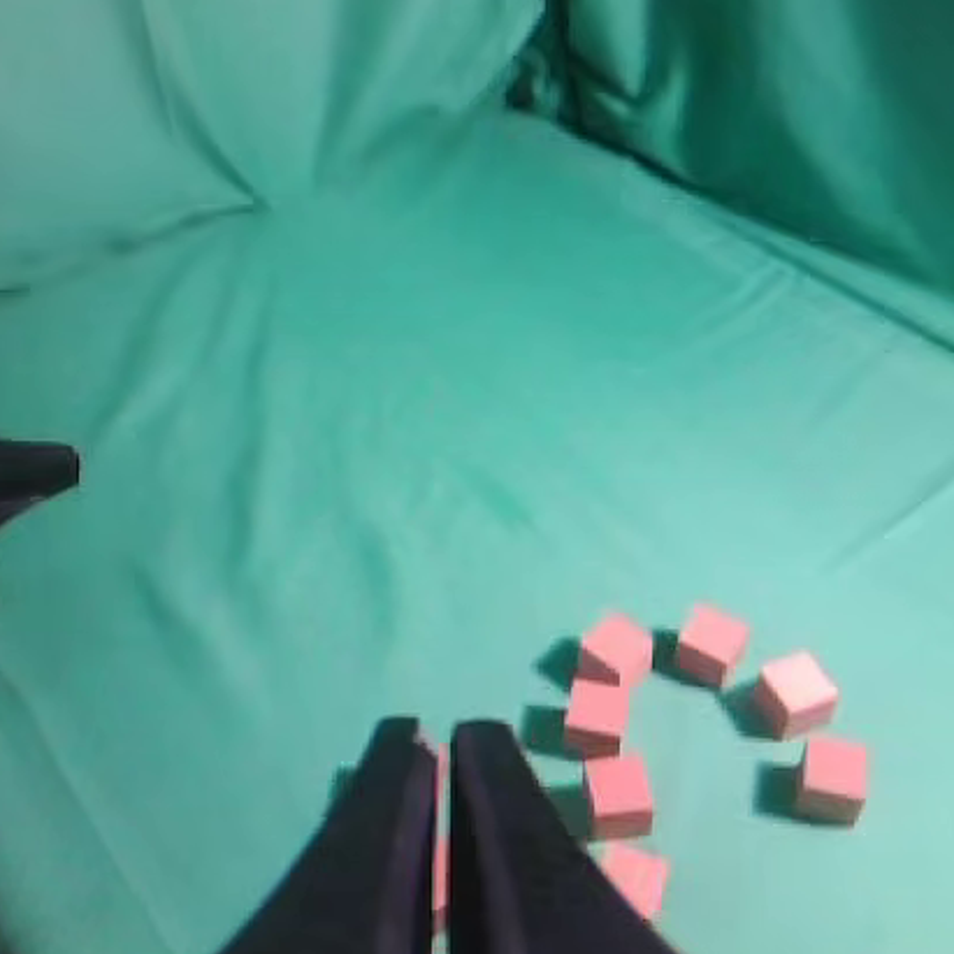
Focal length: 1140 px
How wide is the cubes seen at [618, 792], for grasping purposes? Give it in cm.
3.1cm.
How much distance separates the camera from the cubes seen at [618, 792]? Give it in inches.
22.2in.
